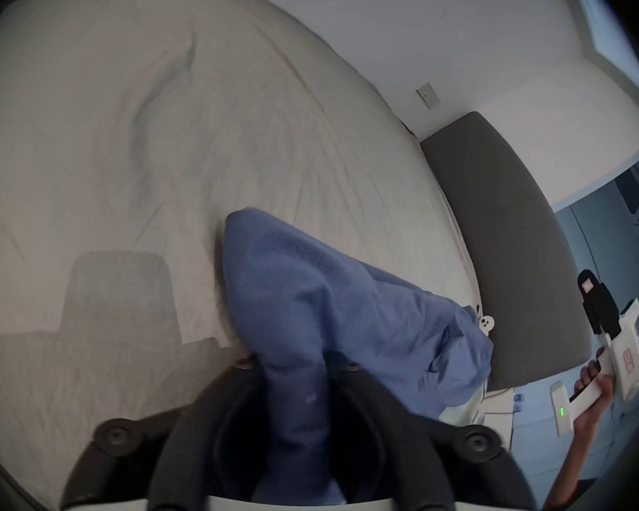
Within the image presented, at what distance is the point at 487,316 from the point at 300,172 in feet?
2.958

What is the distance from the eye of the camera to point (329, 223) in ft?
0.605

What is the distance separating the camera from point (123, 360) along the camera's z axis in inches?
2.29

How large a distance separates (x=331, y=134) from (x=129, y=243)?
0.255m

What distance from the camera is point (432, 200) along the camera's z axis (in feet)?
2.134

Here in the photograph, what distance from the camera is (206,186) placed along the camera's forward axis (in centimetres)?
11.3

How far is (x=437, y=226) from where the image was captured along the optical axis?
1.824 ft

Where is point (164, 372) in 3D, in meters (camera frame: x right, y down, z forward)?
(-0.066, 0.051, 0.070)

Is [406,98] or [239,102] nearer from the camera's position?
[239,102]

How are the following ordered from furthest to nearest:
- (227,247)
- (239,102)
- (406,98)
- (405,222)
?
(406,98) → (405,222) → (239,102) → (227,247)

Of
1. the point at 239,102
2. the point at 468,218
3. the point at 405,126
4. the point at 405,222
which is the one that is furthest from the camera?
the point at 405,126

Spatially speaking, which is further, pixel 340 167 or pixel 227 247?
pixel 340 167

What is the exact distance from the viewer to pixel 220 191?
0.390ft

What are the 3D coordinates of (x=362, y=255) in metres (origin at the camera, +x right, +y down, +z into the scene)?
(0.041, 0.000, 0.204)

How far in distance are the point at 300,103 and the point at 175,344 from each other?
0.919 ft

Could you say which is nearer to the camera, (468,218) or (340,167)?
(340,167)

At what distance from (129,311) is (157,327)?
0.014 m

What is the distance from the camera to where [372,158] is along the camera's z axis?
341mm

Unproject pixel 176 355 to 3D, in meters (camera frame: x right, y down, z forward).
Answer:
(-0.062, 0.045, 0.077)

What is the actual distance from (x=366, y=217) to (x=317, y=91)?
9.58 inches

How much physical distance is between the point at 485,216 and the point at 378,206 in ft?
3.094

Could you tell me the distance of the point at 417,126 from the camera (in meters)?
1.221

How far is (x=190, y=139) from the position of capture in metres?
0.112
